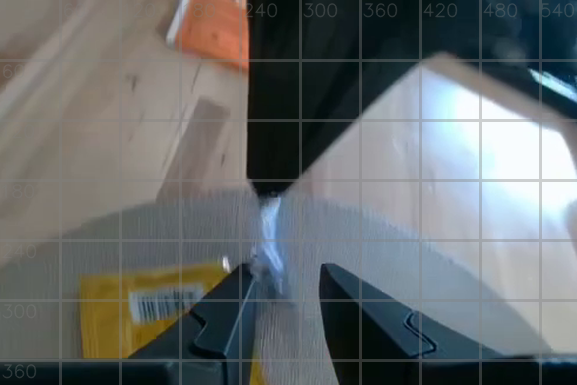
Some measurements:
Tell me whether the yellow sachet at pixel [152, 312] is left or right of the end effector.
Left for the yellow sachet at pixel [152, 312].
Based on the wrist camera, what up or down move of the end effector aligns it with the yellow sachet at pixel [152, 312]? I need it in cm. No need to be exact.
You need 3 centimetres down.
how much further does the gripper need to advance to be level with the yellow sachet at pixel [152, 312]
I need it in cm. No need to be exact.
The yellow sachet at pixel [152, 312] is 3 centimetres ahead.
